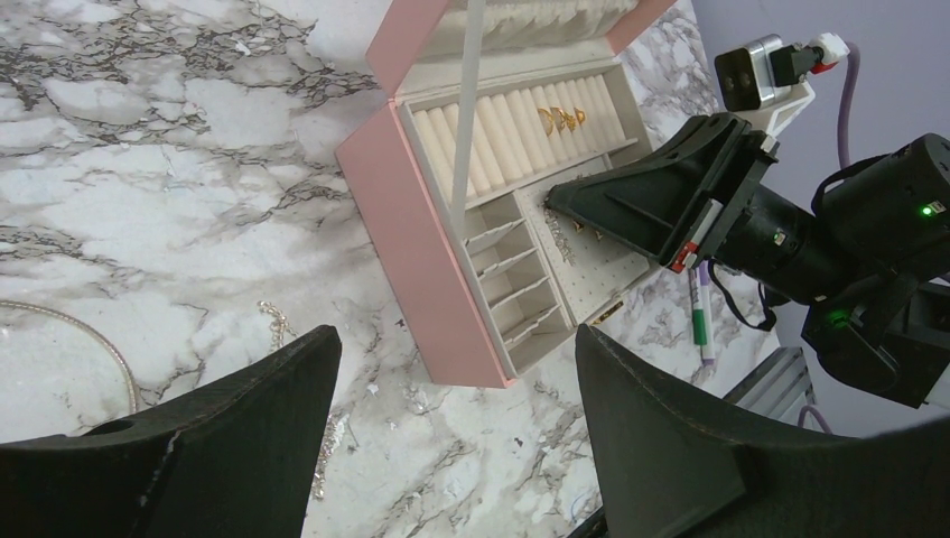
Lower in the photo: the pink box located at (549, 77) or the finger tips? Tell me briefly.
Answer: The finger tips are lower in the photo.
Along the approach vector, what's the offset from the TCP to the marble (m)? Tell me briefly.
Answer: 0.162 meters forward.
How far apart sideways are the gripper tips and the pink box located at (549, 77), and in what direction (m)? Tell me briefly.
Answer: Just about 0.059 meters to the right.
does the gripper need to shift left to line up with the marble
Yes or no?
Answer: yes
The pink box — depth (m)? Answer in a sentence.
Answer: The depth is 0.342 meters.
